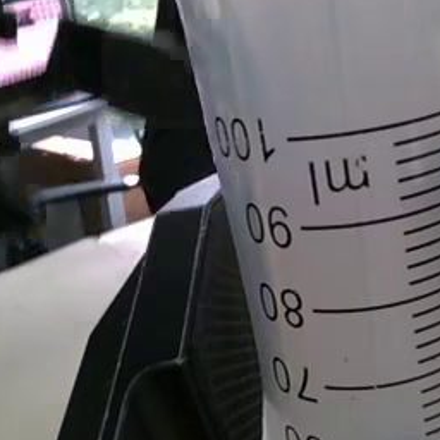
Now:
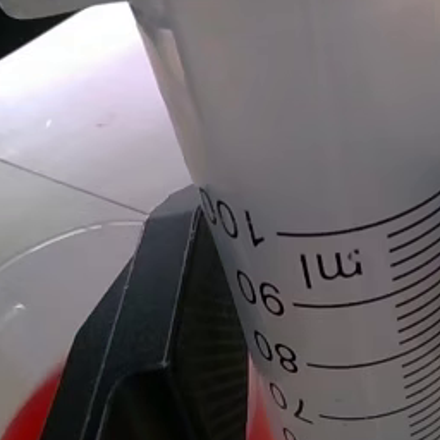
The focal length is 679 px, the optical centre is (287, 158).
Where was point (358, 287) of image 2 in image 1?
moved
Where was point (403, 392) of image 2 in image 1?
moved
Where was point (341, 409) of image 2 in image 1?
moved
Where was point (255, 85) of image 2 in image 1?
moved
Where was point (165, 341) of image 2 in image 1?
on the gripper
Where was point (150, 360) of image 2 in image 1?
on the gripper
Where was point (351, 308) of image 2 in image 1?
moved
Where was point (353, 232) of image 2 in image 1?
moved
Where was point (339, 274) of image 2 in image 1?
moved
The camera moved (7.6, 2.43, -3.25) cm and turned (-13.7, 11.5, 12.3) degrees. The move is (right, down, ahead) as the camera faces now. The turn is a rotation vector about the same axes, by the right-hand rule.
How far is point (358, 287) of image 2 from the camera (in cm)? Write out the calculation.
Match in image 1: it moved, so can't triangulate
Depth by eye ≈ 7.5 cm
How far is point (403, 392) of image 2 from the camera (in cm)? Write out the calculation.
Match in image 1: it moved, so can't triangulate
Depth by eye ≈ 8.4 cm
